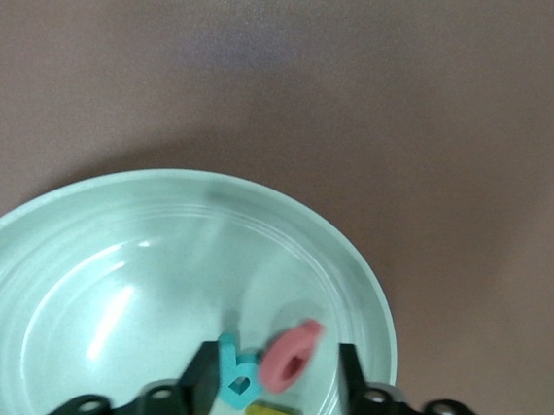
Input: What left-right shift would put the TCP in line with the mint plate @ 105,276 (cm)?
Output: left by 7.5
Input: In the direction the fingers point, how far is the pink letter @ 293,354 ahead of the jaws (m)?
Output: 0.010
